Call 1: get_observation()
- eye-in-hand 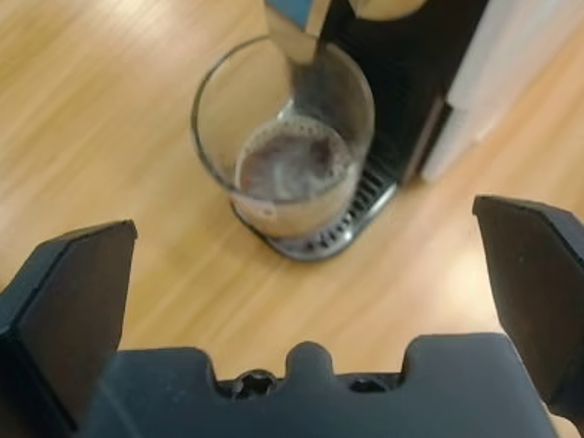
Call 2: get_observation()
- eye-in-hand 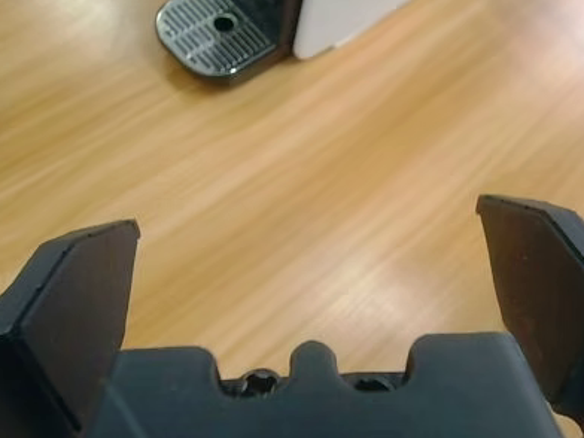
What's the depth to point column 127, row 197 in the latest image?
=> 33.2 cm.
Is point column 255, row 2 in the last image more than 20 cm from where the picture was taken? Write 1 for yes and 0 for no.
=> 1
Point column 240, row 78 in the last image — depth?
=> Roughly 37.6 cm from the viewpoint.
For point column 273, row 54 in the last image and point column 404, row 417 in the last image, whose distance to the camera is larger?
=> That would be point column 273, row 54 in the last image.
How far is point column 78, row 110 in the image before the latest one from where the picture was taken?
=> The depth is 30.8 cm.
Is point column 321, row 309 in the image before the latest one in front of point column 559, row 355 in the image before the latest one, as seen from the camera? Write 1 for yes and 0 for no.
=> 0
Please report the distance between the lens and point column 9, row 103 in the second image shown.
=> Approximately 34.6 cm.
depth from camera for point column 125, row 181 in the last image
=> Close to 33.7 cm.
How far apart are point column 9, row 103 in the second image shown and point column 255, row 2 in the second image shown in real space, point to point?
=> Looks like 20.3 cm.
